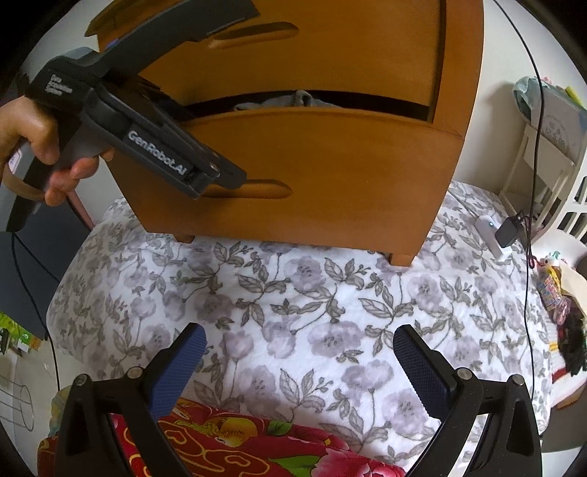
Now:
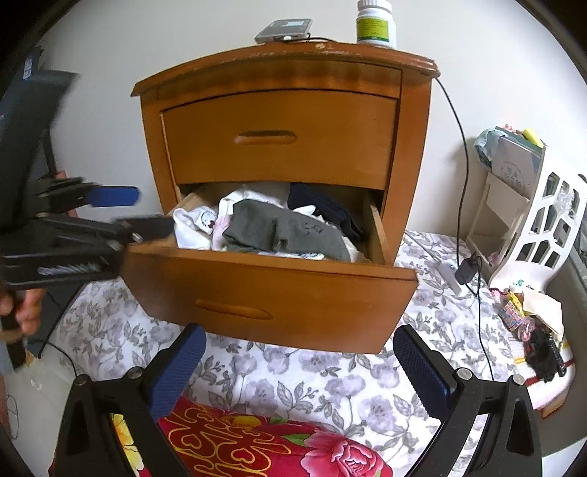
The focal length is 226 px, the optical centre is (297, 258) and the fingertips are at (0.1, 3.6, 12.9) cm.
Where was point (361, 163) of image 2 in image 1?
[395, 66]
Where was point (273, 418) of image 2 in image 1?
[273, 422]
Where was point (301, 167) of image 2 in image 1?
[308, 69]
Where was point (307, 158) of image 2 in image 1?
[316, 57]
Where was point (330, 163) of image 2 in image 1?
[350, 62]
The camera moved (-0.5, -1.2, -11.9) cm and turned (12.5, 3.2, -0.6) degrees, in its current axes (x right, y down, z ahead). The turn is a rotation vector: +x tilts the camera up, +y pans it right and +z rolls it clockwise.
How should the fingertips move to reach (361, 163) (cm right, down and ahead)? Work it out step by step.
Same point in image 1: (395, 66)
Lens distortion: too large to triangulate
Estimated depth: about 30.8 cm
Right of the camera: about 9.6 cm
Down from the camera: about -14.2 cm
From the fingertips = (right, down, depth) - fingertips = (9.6, -14.2, 30.8) - (0.1, 3.6, 12.9) = (9.5, -17.8, 17.9) cm
Would closing now pinch that exact spot? no
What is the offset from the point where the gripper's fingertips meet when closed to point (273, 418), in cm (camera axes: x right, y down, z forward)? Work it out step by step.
Same point in image 1: (273, 422)
Lens distortion: significant, but it mostly cancels in the depth
With the camera's turn undone = (273, 422) rotated by (-12.5, -3.2, 0.6) degrees = (251, 515)
Shift in y = 515 - 418 = 97 px
Pixels from centre = 515 - 258 = 257 px
Depth = (focal length * move down - pixels from centre * move ahead) / shift = (226 * (-1.2) - 257 * (-11.9)) / 97 = (-271.2 - (-3058.3)) / 97 = 2787.1 / 97 = 28.7 cm
Right of the camera: about -3.9 cm
Down from the camera: about 25.2 cm
From the fingertips = (right, down, depth) - fingertips = (-3.9, 25.2, 28.7) - (0.1, 3.6, 12.9) = (-4.0, 21.6, 15.8) cm
Would closing now pinch that exact spot? no
